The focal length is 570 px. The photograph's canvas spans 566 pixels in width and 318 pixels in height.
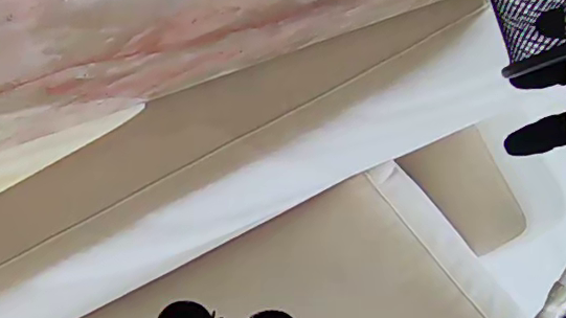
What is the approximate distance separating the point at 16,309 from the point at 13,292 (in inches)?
0.60

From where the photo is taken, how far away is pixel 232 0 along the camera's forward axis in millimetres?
350

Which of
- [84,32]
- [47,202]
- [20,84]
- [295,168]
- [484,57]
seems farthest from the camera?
[484,57]

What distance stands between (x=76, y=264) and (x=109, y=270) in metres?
0.030

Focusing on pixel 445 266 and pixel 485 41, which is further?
pixel 485 41

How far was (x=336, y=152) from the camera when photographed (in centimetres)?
58.1

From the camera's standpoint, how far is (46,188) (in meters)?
0.503

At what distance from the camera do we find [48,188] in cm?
50.3

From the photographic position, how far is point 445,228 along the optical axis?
23.28 inches

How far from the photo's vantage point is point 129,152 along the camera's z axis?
531 mm

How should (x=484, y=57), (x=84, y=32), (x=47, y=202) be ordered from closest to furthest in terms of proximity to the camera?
(x=84, y=32) < (x=47, y=202) < (x=484, y=57)

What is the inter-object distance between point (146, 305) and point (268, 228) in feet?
0.452

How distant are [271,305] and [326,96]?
0.700 ft

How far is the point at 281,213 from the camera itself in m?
0.561

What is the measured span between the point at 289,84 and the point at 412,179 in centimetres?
15.4

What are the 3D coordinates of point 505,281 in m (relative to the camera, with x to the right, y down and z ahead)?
(0.212, 0.122, 0.592)

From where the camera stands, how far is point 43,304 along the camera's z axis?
0.471 metres

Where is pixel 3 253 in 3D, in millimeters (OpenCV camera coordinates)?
(-252, 84, 478)

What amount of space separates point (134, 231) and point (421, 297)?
0.922 ft

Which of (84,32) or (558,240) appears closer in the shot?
(84,32)

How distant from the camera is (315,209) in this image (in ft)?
1.866

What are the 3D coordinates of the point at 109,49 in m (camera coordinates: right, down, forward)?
(-0.104, -0.065, 0.340)

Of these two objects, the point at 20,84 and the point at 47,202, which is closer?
the point at 20,84
